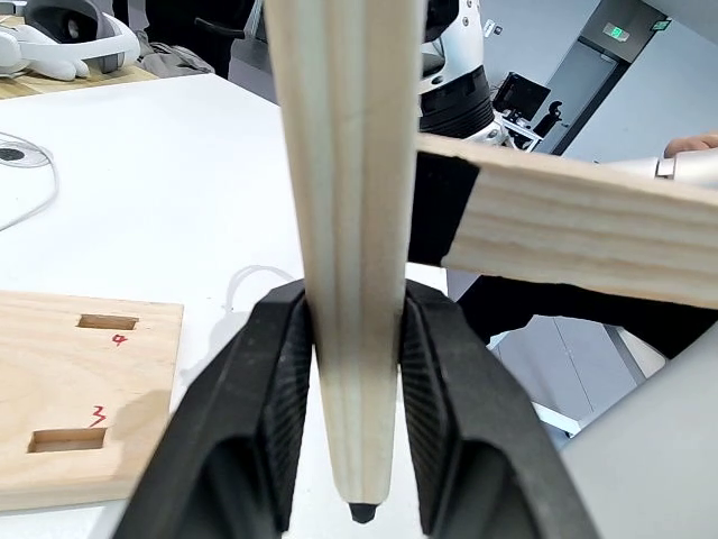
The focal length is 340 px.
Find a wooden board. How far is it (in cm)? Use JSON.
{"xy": [85, 381], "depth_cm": 22.6}
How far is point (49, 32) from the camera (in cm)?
62.9
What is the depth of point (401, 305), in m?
0.08
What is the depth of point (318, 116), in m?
0.06
